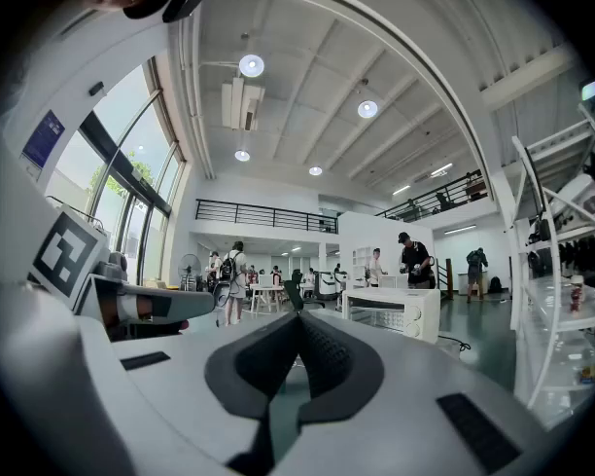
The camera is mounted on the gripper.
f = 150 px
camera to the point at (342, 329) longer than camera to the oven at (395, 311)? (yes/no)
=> no
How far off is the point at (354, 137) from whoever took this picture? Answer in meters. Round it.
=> 4.19
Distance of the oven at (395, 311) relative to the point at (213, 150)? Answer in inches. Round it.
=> 255
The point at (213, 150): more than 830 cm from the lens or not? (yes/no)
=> no
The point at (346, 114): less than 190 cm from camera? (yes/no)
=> no
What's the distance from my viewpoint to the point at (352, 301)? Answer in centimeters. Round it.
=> 72
